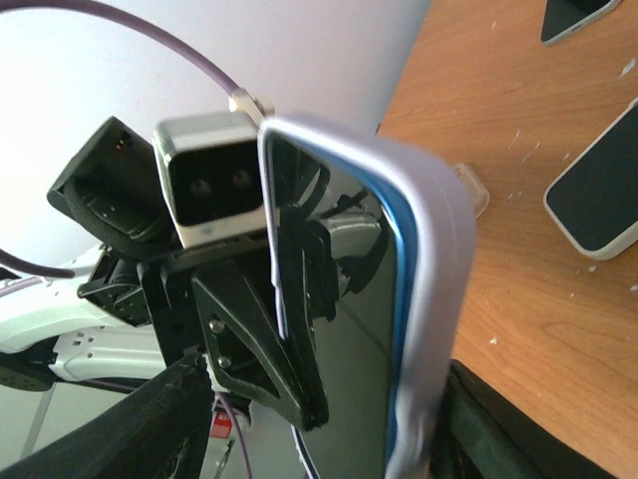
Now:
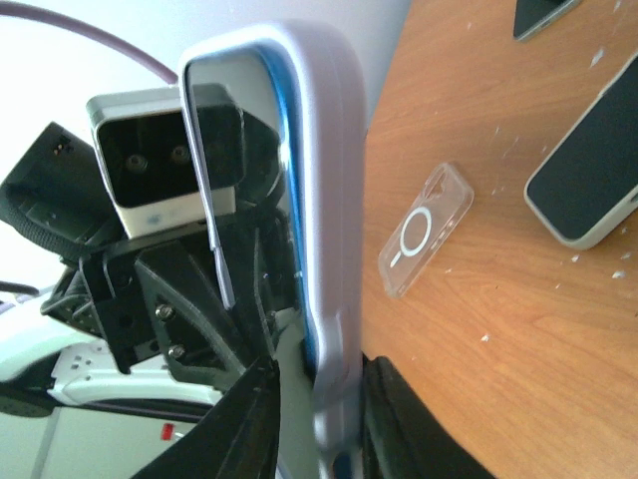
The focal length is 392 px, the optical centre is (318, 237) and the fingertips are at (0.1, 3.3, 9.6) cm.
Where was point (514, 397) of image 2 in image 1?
[521, 401]
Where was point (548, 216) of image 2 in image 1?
[567, 224]
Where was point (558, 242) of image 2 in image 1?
[576, 251]
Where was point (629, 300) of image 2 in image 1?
out of view
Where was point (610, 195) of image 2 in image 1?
[633, 210]
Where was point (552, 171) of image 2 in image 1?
[574, 179]
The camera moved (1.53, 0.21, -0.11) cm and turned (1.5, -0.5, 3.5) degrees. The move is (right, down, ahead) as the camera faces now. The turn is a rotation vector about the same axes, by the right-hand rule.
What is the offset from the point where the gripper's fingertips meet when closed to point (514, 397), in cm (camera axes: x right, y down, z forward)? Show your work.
In image 1: (521, 401)
Lens distortion: small
Without the rotation = (521, 401) rotated by (-1.5, 0.5, -3.5) degrees = (538, 401)
Disparity in x = 538 − 514 = 24 px
Pixels from centre = 538 − 318 = 220 px
Depth = (focal length × move right − pixels from centre × move ahead) ÷ disparity = (392 × 1.53 − 220 × (-0.11)) ÷ 24 = (599.76 − (-24.2)) ÷ 24 = 623.96 ÷ 24 = 26.0 cm
Right of the camera ≈ 13.2 cm
Down from the camera ≈ 10.8 cm
Offset = (right, down, depth) − fingertips = (13.2, 10.8, 26.0) − (0.1, 3.3, 9.6) = (13.1, 7.5, 16.4) cm
If I closed now, would that point be between the fingertips? no
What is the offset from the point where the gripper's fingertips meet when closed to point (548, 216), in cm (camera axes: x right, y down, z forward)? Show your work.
In image 1: (567, 224)
Lens distortion: small
Without the rotation = (567, 224) rotated by (-1.5, 0.5, -3.5) degrees = (571, 219)
Disparity in x = 571 − 548 = 23 px
Pixels from centre = 571 − 318 = 253 px
Depth = (focal length × move right − pixels from centre × move ahead) ÷ disparity = (392 × 1.53 − 253 × (-0.11)) ÷ 23 = (599.76 − (-27.83)) ÷ 23 = 627.59 ÷ 23 = 27.3 cm
Right of the camera ≈ 16.2 cm
Down from the camera ≈ -1.5 cm
Offset = (right, down, depth) − fingertips = (16.2, -1.5, 27.3) − (0.1, 3.3, 9.6) = (16.1, -4.8, 17.7) cm
If I closed now, would that point be between the fingertips? no
